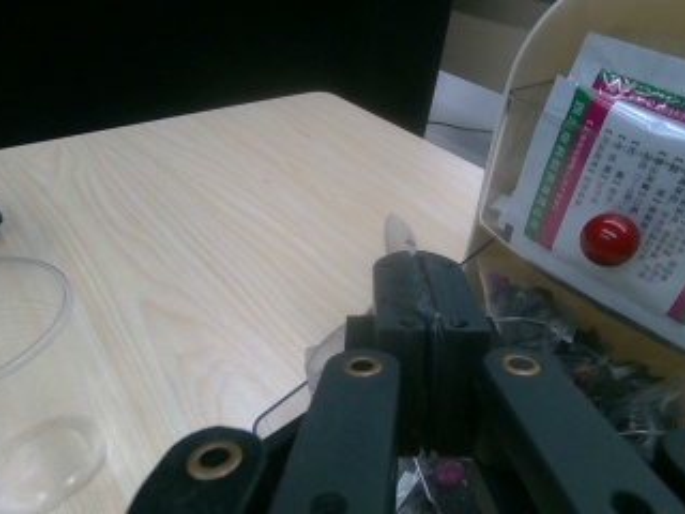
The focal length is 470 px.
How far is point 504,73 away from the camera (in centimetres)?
158.1

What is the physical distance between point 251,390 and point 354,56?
3.414ft

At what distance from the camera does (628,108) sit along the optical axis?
139 millimetres

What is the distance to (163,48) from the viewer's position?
84.0cm

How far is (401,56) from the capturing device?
48.58 inches

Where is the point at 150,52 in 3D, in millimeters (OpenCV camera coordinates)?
(-333, -358, 830)

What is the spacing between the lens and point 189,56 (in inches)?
34.48

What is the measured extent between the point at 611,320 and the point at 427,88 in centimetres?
128.3

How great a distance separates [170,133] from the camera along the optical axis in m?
0.500

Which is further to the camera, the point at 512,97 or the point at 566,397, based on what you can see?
the point at 512,97

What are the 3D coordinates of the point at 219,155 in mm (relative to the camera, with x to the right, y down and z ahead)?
(-121, -101, 470)

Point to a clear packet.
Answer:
(401, 230)

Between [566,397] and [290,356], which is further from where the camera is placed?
[290,356]

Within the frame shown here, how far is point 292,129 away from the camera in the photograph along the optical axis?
528mm

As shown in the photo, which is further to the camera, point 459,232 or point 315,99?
point 315,99

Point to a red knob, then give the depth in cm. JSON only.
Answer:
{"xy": [609, 236], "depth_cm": 14.1}

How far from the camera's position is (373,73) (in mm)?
1202

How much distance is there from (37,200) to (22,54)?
0.474m

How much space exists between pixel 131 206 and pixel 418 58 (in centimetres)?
109.9
